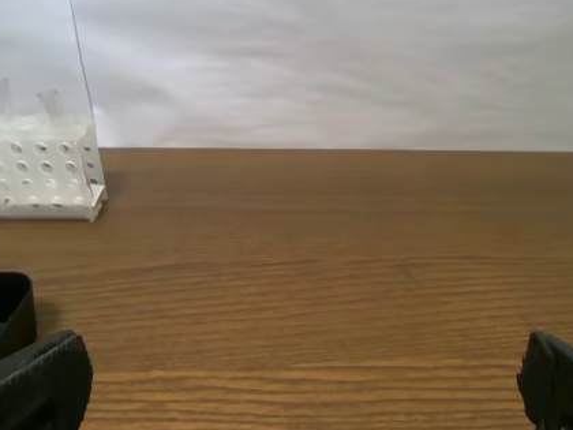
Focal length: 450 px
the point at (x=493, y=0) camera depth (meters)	0.56
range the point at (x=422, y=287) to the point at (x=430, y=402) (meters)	0.12
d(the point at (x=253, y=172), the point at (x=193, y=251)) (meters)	0.18
